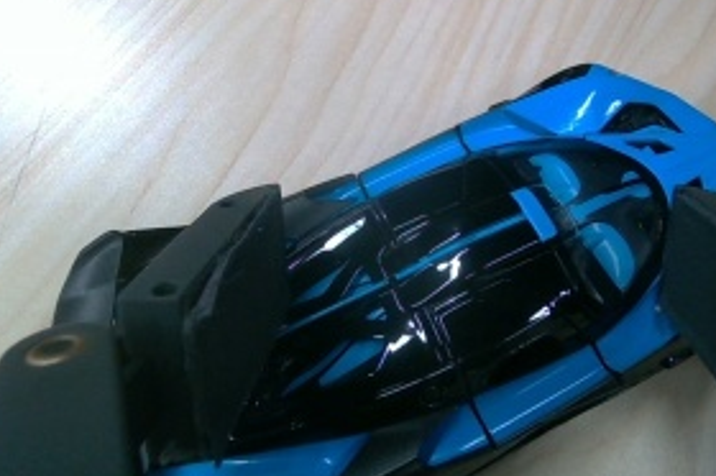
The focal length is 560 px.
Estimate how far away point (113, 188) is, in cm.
15.0
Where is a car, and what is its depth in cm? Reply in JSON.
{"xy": [476, 321], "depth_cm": 10.2}
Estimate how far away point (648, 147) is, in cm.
12.4
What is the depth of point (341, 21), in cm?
17.8
